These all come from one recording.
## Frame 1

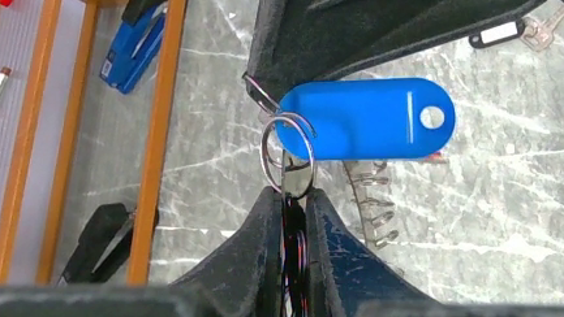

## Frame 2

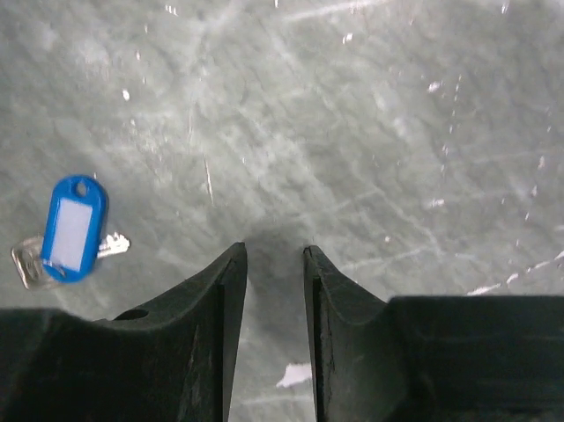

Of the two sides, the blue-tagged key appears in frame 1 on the right.
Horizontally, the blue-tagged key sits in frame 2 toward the left.
